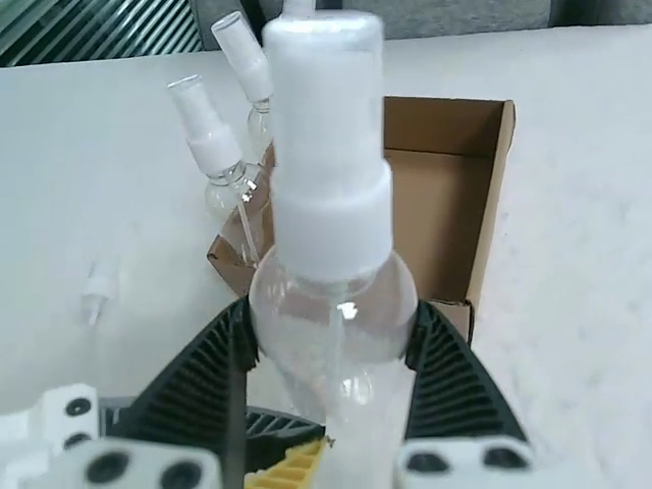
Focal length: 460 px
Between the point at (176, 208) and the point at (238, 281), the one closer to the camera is the point at (238, 281).
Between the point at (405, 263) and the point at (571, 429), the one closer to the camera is the point at (571, 429).
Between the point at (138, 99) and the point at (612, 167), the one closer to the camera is the point at (612, 167).
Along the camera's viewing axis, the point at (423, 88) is 0.401 meters out.
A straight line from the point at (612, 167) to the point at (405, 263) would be 0.157 meters long.
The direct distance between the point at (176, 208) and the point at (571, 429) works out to 0.315 meters.
